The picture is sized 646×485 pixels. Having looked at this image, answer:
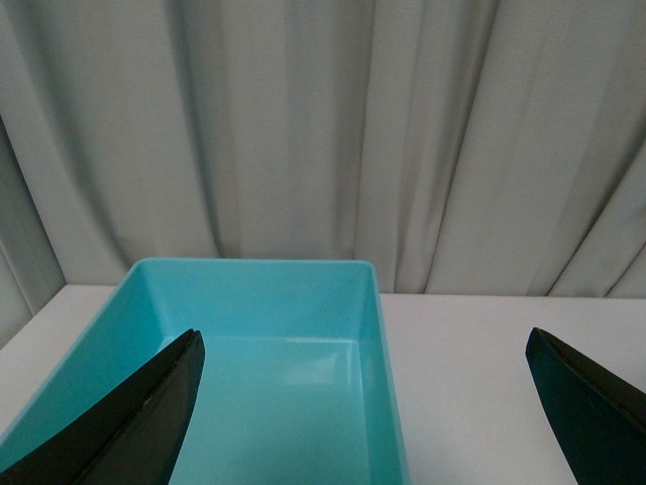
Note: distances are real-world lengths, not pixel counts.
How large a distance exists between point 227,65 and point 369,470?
1.242ft

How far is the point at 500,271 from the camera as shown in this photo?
50.0 centimetres

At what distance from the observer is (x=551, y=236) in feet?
1.524

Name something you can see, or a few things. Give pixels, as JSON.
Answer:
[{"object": "turquoise bin", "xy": [252, 271]}, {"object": "white desk", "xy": [474, 354]}]

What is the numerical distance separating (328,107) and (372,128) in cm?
4.9

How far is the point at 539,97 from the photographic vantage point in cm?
37.2

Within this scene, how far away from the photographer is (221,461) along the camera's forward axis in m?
0.334

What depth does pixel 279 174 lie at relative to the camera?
1.419 feet

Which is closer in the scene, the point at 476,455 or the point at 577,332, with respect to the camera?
the point at 476,455

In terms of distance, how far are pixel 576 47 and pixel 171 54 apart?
358mm

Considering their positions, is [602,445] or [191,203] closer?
[602,445]

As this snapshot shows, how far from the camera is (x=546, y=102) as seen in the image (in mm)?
374

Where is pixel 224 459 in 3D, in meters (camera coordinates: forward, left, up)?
(0.335, 0.082, -0.176)

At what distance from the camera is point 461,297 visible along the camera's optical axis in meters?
0.526

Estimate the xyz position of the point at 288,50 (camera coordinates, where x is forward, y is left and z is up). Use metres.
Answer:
(0.365, 0.031, 0.180)

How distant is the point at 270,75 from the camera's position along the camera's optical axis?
1.234 feet

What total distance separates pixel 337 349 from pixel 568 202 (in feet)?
1.005

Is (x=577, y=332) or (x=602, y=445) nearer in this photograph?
(x=602, y=445)
